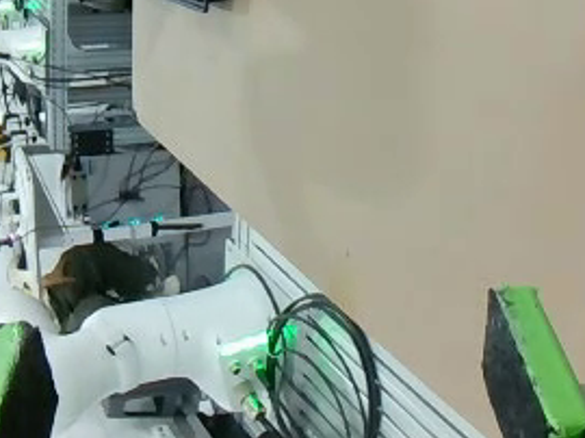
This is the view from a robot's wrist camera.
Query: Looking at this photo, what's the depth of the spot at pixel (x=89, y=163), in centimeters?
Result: Its depth is about 348.5 cm.
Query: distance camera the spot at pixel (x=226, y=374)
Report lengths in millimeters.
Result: That's 1068 mm.
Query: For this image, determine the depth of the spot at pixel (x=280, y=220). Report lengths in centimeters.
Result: The spot at pixel (x=280, y=220) sits about 71.3 cm away.
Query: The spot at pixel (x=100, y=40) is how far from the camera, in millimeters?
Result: Approximately 2758 mm.
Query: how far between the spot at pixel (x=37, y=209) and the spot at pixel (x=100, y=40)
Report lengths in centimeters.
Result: ~65.9 cm
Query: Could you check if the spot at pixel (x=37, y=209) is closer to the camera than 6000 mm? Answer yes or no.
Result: yes
